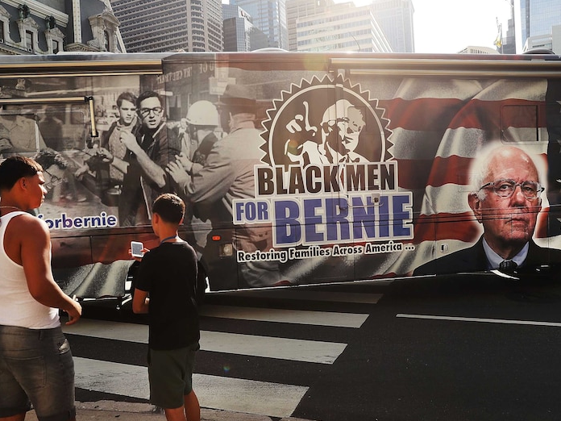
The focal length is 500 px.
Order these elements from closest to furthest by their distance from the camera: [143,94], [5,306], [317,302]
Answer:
1. [5,306]
2. [143,94]
3. [317,302]

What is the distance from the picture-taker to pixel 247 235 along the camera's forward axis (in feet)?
21.5

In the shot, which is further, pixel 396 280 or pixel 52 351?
pixel 396 280

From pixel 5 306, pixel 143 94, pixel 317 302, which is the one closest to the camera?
pixel 5 306

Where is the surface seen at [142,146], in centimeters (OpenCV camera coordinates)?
(-175, -81, 629)

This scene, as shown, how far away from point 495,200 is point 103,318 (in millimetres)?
5858

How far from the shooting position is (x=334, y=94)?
681 cm

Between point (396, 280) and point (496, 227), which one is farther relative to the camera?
point (396, 280)

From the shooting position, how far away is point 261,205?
6.57m

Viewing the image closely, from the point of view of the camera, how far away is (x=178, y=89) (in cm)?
640

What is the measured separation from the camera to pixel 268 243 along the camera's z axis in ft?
21.6

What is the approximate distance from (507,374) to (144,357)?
362 cm

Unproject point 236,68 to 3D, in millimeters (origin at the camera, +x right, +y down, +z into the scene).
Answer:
(-579, -1868, 6552)

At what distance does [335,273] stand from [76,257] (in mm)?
3378

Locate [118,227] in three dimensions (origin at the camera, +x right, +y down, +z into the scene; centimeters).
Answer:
(-204, 21, 622)

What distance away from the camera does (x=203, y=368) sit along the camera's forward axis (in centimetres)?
498

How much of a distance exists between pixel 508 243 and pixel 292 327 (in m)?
3.50

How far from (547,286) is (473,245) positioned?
6.01 ft

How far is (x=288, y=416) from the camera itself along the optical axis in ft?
12.6

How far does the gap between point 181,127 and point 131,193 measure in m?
1.06

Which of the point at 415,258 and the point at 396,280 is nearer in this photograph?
the point at 415,258

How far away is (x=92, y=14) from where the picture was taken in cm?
5659

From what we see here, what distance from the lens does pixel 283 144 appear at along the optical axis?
6650 mm
